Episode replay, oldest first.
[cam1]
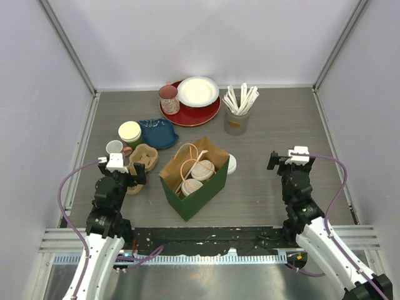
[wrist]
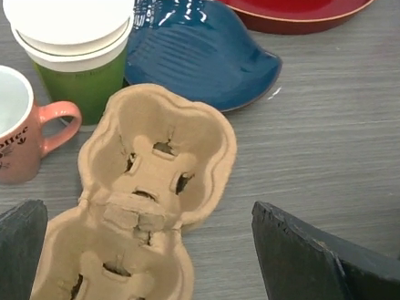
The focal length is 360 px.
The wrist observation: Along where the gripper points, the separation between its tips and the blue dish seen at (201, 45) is 10.6 inches.
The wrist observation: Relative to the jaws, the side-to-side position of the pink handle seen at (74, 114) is 2.3 inches left.
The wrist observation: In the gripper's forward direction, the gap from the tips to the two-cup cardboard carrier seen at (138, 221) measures 1.5 inches.
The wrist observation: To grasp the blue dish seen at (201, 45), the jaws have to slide right.
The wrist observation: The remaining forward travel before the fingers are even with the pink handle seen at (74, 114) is 4.8 inches.
